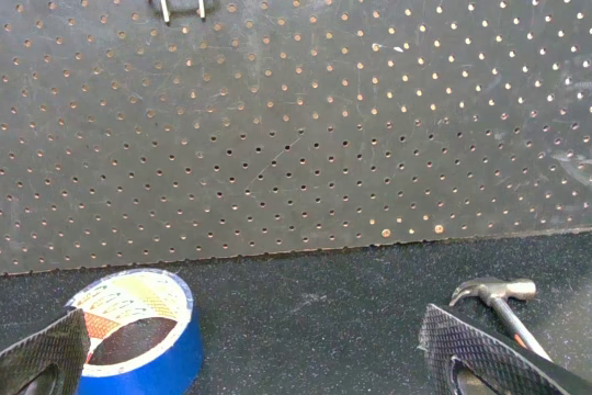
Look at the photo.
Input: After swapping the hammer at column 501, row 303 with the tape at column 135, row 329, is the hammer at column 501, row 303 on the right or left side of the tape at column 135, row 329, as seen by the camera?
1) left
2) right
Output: 1)
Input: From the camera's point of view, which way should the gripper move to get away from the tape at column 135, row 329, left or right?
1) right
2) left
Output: 1)
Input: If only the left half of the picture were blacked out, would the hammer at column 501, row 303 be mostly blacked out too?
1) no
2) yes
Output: 1)
